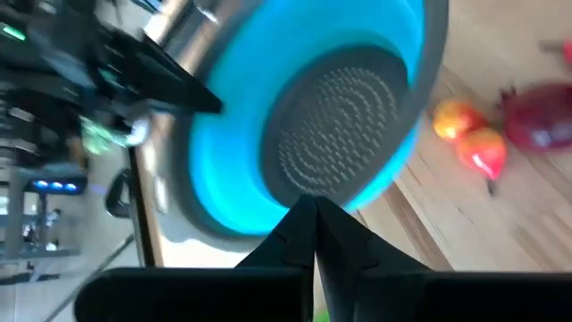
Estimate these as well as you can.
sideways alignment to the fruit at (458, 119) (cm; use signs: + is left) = -12
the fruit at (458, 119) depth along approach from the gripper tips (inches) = 5
